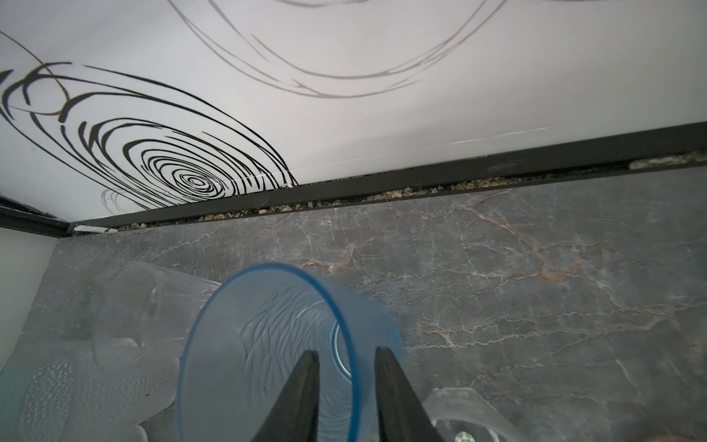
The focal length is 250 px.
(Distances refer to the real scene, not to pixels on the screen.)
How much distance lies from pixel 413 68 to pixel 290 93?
96 millimetres

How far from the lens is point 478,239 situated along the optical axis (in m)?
0.205

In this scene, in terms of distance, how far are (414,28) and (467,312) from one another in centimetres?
18.9

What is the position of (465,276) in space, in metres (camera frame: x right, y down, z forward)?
(0.098, 0.043, 0.201)

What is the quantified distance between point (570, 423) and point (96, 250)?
0.626 metres

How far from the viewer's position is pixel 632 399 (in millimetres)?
149

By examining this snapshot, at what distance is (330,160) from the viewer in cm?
27.6

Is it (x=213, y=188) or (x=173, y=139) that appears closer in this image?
(x=173, y=139)

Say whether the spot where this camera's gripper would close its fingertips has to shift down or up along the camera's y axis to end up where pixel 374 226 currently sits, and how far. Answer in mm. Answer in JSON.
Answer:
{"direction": "up", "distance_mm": 44}

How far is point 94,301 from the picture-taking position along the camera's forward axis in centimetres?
37.9

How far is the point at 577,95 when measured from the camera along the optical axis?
0.579 ft

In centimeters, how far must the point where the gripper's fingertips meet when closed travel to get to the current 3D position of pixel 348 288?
14.1

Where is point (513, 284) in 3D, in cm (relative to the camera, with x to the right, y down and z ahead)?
(12.8, 4.6, 18.8)

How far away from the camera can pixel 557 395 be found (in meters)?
0.161

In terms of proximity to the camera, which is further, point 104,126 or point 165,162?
point 165,162

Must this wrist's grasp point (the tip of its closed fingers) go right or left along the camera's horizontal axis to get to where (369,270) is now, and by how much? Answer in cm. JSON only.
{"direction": "right", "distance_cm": 2.3}

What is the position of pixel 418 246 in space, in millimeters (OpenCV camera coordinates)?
(65, 23, 222)

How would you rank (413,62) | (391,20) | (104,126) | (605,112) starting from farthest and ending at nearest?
1. (104,126)
2. (605,112)
3. (413,62)
4. (391,20)

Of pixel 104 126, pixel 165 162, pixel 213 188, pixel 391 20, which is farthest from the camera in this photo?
pixel 213 188

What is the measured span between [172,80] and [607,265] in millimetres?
347

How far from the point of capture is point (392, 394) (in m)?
0.069

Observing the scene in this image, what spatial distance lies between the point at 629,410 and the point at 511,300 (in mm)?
77

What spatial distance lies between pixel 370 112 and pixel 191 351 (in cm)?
19.2

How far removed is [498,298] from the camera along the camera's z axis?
188mm

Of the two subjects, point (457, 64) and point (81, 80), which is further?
point (81, 80)

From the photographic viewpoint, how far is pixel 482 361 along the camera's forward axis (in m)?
0.181

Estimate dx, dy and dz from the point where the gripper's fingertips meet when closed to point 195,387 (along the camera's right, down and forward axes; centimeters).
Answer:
(-6.1, 1.5, 0.8)
